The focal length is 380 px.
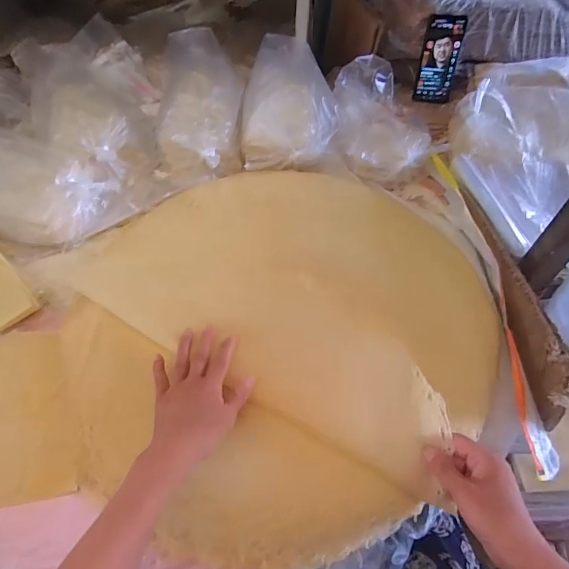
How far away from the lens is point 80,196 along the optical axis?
0.606 metres

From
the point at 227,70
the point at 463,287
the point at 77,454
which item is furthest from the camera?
the point at 227,70

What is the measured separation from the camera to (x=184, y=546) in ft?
1.243

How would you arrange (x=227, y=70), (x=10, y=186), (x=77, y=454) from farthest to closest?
(x=227, y=70) > (x=10, y=186) > (x=77, y=454)

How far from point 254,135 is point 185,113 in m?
0.124

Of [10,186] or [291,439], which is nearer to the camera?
[291,439]

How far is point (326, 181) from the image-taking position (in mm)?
702

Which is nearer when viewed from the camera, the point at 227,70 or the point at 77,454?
the point at 77,454

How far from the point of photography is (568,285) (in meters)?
0.520

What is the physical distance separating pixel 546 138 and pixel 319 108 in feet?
1.410

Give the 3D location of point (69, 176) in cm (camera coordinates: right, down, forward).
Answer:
(-33.8, -16.9, 59.0)

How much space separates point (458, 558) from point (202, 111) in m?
0.744

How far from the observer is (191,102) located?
0.653m

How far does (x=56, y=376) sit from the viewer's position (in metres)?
0.456

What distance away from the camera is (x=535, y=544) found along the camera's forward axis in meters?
0.300

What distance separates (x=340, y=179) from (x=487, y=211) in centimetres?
25.9

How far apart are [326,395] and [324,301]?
0.417 feet

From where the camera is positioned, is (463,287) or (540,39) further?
(540,39)

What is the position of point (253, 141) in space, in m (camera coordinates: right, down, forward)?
(-0.057, -0.259, 0.678)

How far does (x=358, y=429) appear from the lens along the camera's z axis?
421 millimetres

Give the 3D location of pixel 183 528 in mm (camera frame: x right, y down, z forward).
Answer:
(-103, 247, 380)

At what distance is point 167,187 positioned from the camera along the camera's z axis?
0.712 m

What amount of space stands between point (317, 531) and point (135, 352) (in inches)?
11.57
